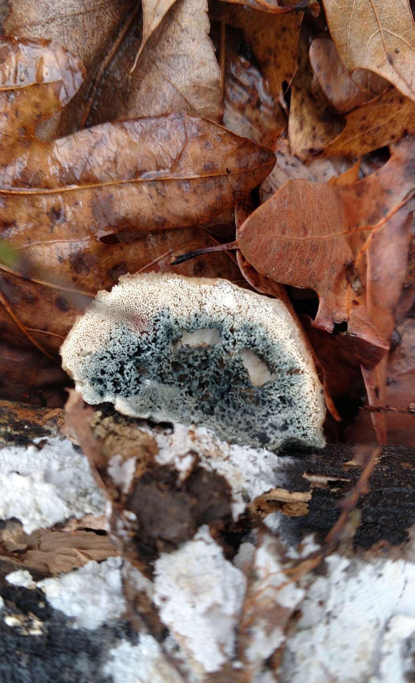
- distance from camera to the polypore mushroom?
[A] 3.1 in [B] 4.7 in
- B
